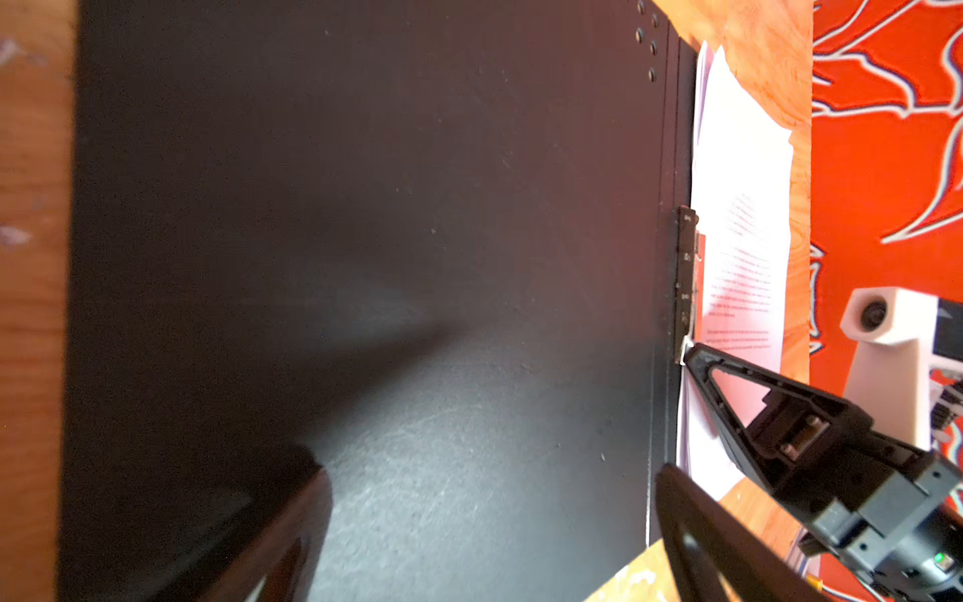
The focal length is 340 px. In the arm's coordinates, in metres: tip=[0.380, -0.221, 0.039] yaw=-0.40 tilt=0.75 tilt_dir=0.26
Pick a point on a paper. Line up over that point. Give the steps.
Paper: pixel (740, 143)
Spot straight below the gripper: (431, 439)
Offset right in the picture ≈ 0.298 m
Offset up in the picture ≈ 0.163 m
Picture right, in the arm's axes = (cos(yaw), sin(yaw)) = (cos(-0.40), sin(-0.40)) = (0.921, -0.389)
Picture up, in the arm's axes = (-sin(yaw), cos(yaw)) = (0.389, 0.921)
Move = offset right × picture right + offset up × picture up = 0.298 × (0.921, -0.389) + 0.163 × (0.389, 0.921) = (0.338, 0.034) m
New position = tip + move = (0.380, -0.221) + (0.338, 0.034) = (0.718, -0.187) m
Distance to move = √(0.338² + 0.034²) = 0.340 m
Already lined up (within 0.02 m)? 0.340 ≥ 0.02, so no
